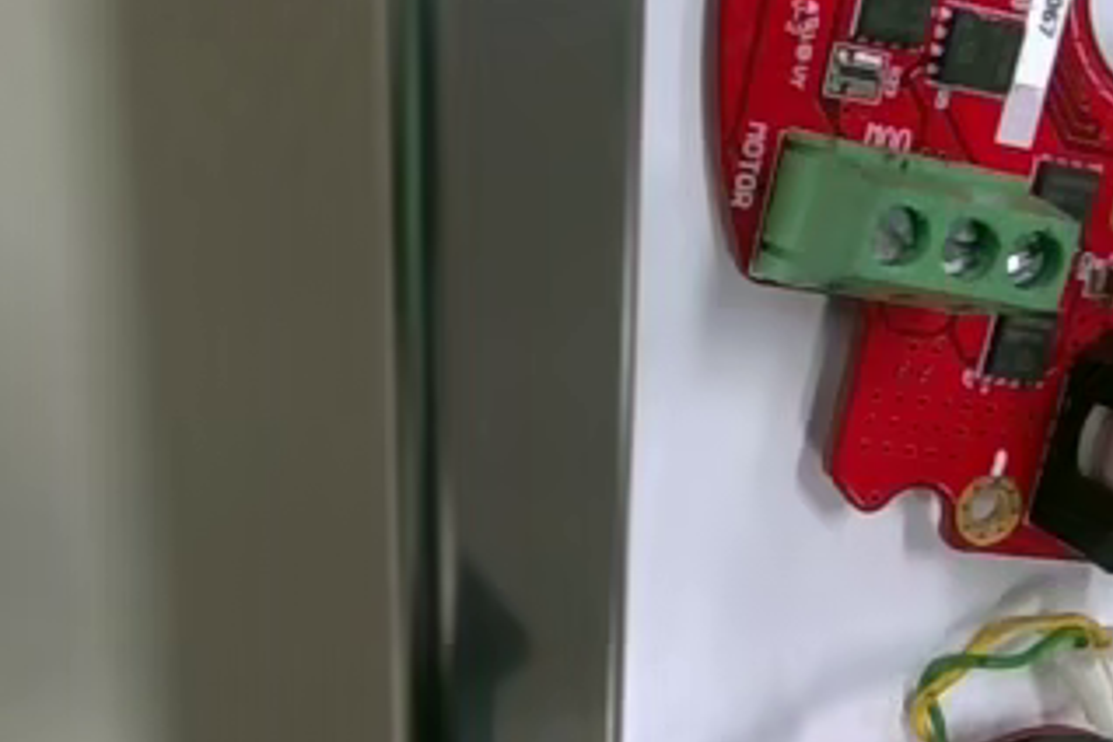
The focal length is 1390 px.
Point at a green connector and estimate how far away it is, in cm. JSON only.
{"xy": [824, 215], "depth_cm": 11.9}
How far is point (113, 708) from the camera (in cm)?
11.0
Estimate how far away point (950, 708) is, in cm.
15.6
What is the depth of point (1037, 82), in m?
0.126
